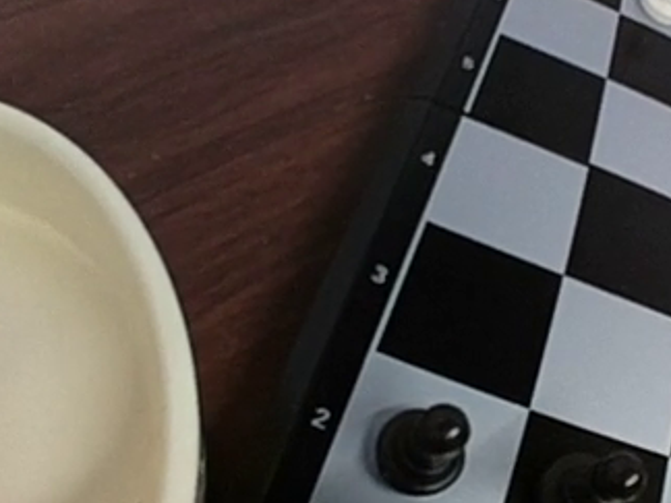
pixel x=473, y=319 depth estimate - 136 millimetres
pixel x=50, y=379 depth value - 125 millimetres
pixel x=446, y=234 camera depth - 144 millimetres
